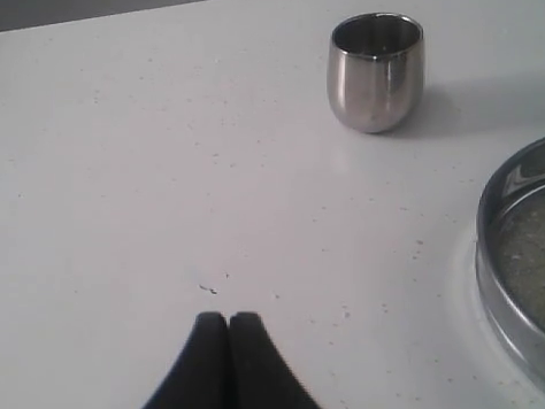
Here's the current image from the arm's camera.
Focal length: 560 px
Let's figure out how wide the cup is. Round it.
Answer:
about 7 centimetres
From the camera, how far is the cup? Round it.
Answer:
about 42 centimetres
